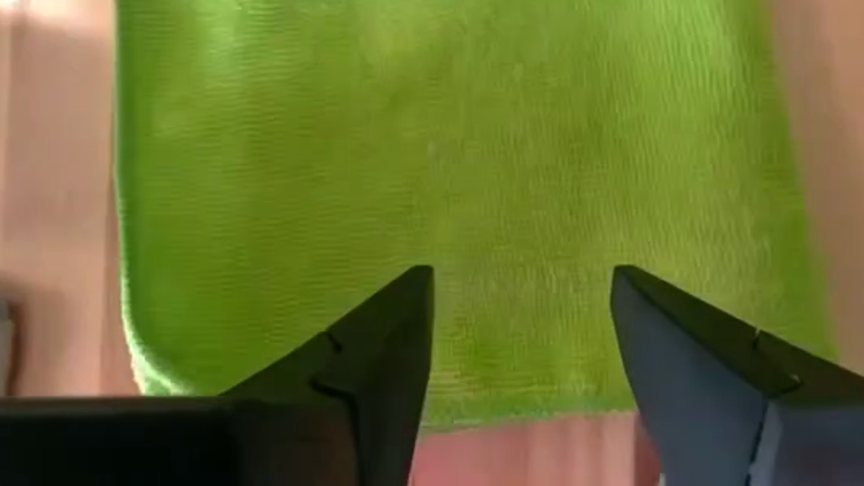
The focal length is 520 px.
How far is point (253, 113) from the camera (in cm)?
16.5
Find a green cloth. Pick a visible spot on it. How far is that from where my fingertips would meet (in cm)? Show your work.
Where the fingertips would meet: at (531, 292), depth ≈ 11.0 cm
Green cloth: at (446, 148), depth ≈ 15.5 cm
Forward = object depth − fingertip depth = 15.5 − 11.0 = 4.5 cm
Right of the fingertips ≈ -2.1 cm
Down from the fingertips ≈ -3.5 cm
Straight-line distance = √(forward² + right² + down²) = √(4.5² + (-2.1)² + (-3.5)²) = 6.1 cm
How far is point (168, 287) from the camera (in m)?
0.163
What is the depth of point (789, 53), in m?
0.141
